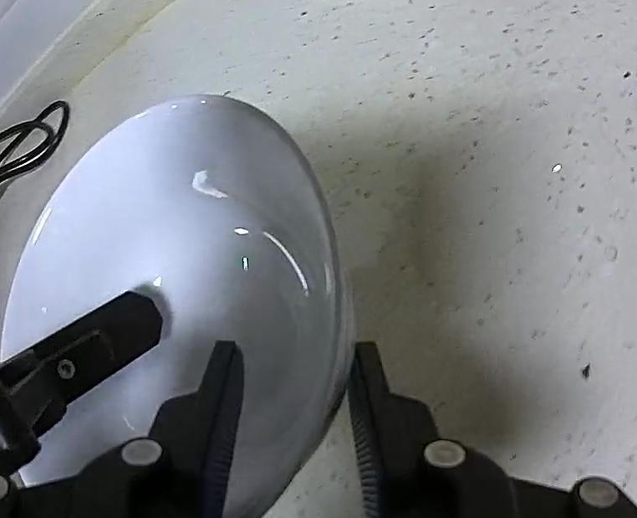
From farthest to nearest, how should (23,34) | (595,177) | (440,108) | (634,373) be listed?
(23,34) > (440,108) > (595,177) > (634,373)

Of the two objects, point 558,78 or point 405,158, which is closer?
point 558,78

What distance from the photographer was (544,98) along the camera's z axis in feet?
0.593

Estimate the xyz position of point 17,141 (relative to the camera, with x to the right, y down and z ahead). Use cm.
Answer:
(-29.5, -11.3, 43.7)

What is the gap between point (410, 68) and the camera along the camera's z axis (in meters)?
0.218

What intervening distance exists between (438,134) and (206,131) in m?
0.106

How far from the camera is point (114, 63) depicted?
37.5cm

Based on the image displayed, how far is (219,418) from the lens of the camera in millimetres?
92

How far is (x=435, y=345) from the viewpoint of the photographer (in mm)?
181

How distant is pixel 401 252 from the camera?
0.198m

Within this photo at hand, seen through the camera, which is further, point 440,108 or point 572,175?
point 440,108

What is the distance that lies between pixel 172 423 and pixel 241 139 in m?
0.075

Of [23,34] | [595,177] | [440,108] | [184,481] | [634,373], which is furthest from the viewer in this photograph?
[23,34]

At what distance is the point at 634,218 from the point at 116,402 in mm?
180

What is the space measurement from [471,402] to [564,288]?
0.050 metres

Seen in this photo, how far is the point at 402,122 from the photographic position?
213 mm

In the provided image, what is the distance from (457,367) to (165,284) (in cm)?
10.2

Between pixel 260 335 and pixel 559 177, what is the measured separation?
0.118 m

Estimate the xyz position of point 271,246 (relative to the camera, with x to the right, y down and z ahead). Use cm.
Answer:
(-1.3, -0.4, 14.6)

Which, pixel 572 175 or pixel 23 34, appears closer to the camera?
pixel 572 175

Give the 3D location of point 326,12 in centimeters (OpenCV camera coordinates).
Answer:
(0.5, -13.3, 25.7)

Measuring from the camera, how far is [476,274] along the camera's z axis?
0.180m

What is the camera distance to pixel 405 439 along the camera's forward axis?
3.33 inches
